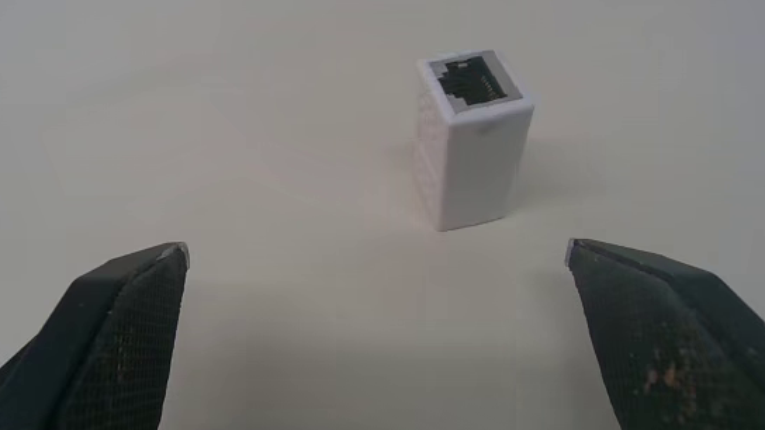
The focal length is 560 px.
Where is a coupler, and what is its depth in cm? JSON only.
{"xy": [473, 141], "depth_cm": 11.0}
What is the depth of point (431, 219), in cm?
13.3
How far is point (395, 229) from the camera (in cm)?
13.2
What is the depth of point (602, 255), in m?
0.090
